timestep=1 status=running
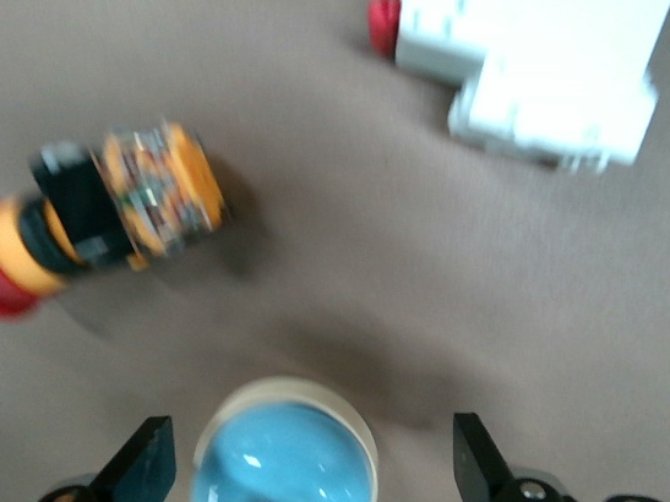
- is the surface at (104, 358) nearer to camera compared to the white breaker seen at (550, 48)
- no
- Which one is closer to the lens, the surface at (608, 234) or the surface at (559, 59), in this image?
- the surface at (559, 59)
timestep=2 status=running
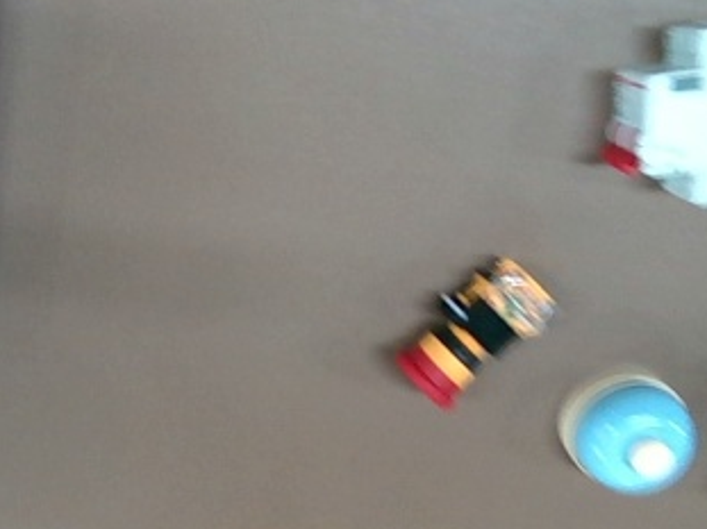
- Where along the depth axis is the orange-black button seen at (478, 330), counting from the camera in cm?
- 43.3 cm
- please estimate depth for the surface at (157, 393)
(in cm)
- 45.4 cm
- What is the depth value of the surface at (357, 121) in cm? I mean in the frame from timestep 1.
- 15.2 cm
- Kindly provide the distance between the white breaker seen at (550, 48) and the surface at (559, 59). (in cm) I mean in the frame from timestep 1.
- 0.3 cm
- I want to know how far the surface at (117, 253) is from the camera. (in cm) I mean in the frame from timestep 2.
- 42.9 cm
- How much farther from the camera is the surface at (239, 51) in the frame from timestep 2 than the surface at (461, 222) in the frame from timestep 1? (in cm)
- 25.4 cm
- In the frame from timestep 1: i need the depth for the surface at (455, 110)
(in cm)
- 13.3 cm
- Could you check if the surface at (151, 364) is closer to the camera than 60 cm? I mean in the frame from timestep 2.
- yes
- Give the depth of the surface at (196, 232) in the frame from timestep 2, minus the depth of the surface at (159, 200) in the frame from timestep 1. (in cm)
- 29.6 cm
